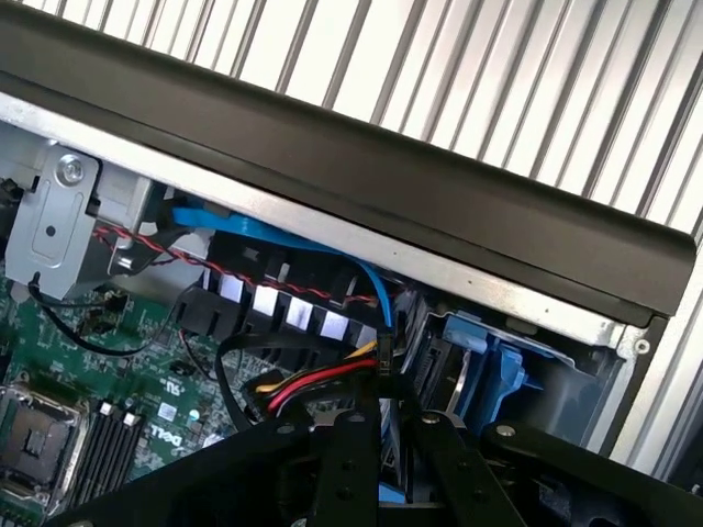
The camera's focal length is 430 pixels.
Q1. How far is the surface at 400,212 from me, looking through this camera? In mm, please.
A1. around 155 millimeters

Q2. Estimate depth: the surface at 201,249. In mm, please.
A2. around 243 millimeters

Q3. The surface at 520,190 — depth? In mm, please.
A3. around 152 millimeters

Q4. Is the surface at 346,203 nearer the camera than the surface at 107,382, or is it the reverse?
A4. the surface at 346,203

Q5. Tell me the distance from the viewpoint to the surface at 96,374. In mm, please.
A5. around 342 millimeters

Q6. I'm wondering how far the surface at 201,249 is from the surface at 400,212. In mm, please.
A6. around 135 millimeters

